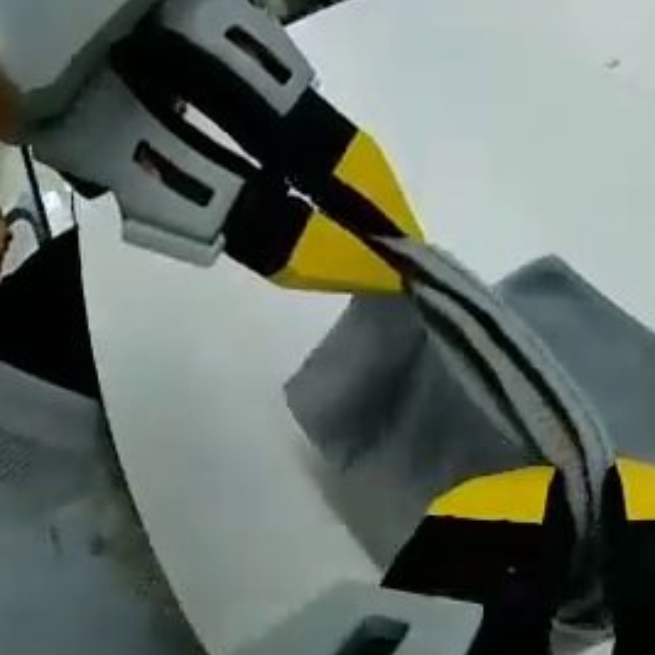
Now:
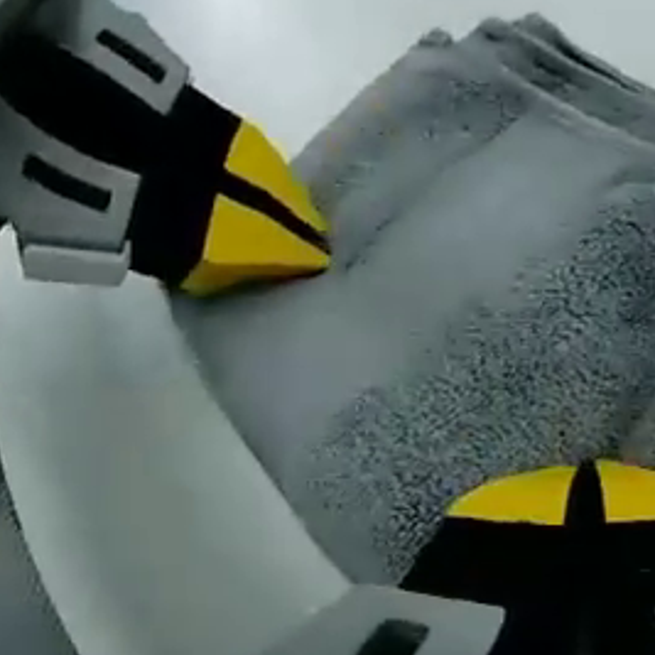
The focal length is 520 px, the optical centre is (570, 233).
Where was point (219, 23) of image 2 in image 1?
hidden
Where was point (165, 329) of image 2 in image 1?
[297, 436]
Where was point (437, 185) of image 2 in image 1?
hidden
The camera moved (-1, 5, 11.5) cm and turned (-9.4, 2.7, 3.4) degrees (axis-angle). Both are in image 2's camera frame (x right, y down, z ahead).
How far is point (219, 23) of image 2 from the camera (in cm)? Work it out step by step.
Same point in image 1: hidden, so can't triangulate
Depth ≈ 28.2 cm
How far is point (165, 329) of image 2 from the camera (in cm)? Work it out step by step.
Same point in image 1: (297, 436)
Lens distortion: too large to triangulate
Depth ≈ 15.5 cm
